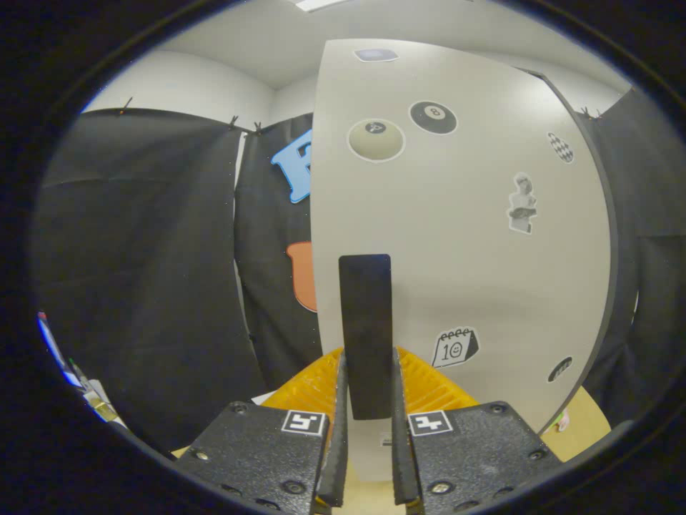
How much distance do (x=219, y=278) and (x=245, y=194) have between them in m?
0.434

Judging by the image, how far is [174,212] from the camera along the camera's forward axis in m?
0.754

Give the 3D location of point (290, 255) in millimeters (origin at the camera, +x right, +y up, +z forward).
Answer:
(-198, 9, 868)

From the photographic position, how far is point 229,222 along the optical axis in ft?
3.133

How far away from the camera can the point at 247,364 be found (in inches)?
35.98

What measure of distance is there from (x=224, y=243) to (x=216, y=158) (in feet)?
1.547

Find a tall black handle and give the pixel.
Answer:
(366, 315)

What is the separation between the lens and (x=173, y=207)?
75.2cm

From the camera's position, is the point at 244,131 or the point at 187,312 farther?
the point at 244,131

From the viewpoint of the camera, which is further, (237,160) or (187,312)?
(237,160)

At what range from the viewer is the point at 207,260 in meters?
0.866

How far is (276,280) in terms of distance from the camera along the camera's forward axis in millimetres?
885

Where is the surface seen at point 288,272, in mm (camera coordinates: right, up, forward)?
(-209, -65, 872)

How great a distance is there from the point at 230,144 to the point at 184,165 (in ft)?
0.942

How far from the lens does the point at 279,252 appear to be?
0.896m

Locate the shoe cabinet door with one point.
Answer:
[475, 235]

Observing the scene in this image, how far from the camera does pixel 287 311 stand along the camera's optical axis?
33.90 inches

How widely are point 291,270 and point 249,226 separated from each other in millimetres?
307
